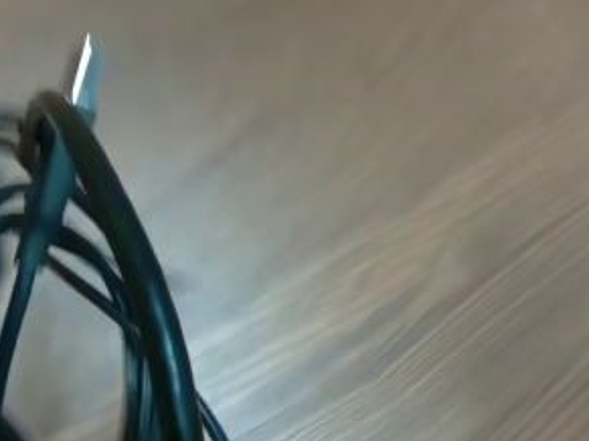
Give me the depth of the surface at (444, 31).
About 583 millimeters
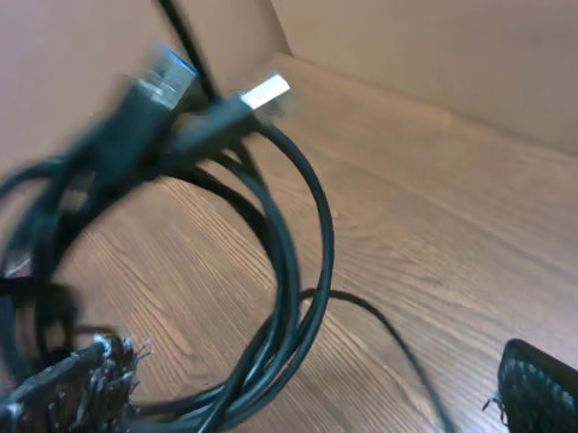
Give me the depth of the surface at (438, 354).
About 422 millimeters
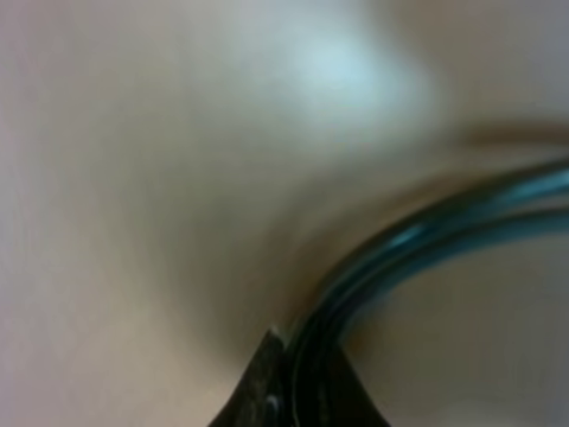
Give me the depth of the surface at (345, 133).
About 82 millimeters
